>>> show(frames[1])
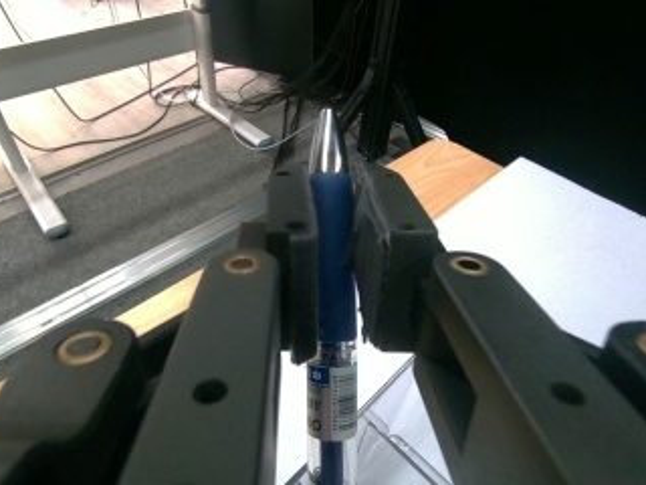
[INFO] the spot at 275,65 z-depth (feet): 6.0
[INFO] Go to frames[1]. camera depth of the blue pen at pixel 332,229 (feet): 0.3
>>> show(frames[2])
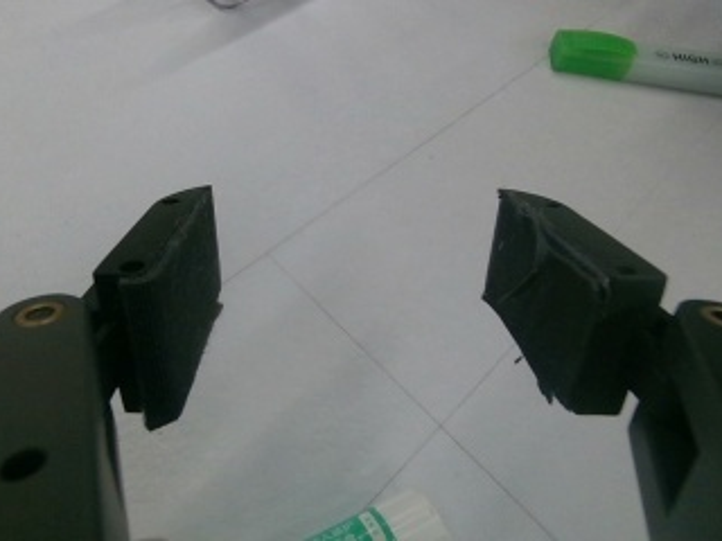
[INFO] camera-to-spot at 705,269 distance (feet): 0.7
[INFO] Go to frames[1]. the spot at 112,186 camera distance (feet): 4.6
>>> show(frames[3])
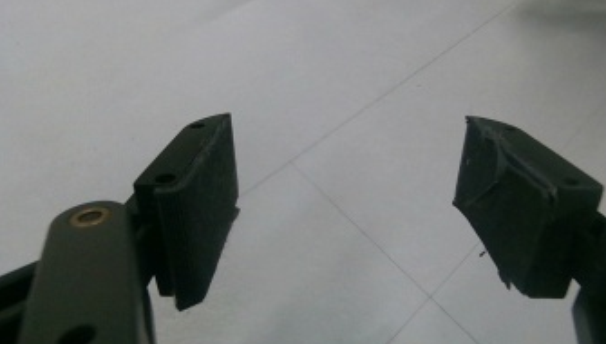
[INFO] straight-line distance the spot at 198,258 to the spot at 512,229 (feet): 0.2
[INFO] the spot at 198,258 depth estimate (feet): 0.3
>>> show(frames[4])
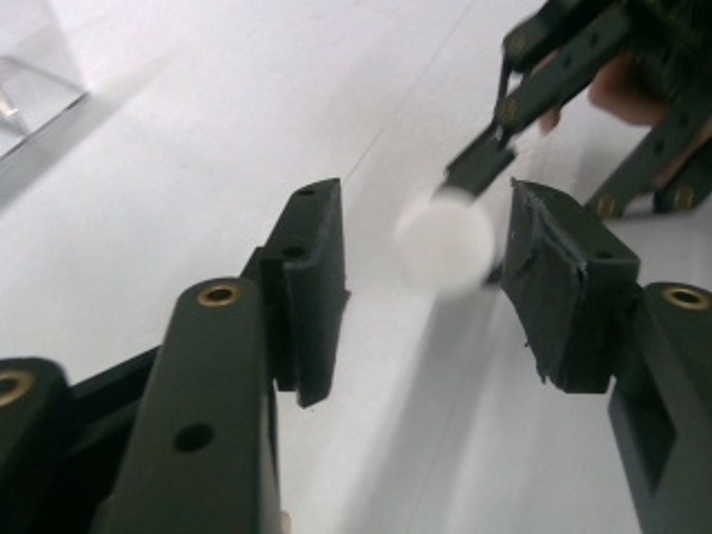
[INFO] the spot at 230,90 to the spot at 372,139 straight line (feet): 0.3
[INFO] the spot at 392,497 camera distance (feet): 0.6
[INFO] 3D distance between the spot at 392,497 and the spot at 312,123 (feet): 0.6
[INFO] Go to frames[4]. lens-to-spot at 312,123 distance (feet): 0.9
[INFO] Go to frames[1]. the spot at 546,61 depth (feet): 3.6
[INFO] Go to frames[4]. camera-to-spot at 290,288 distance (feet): 0.3
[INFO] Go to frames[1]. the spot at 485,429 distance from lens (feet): 0.2
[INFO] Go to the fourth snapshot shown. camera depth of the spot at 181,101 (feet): 0.9
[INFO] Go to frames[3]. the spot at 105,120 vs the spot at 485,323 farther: spot at 105,120
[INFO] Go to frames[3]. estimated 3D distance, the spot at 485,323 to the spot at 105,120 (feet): 0.7
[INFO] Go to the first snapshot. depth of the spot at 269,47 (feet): 5.9
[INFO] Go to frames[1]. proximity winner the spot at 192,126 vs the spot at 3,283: spot at 3,283
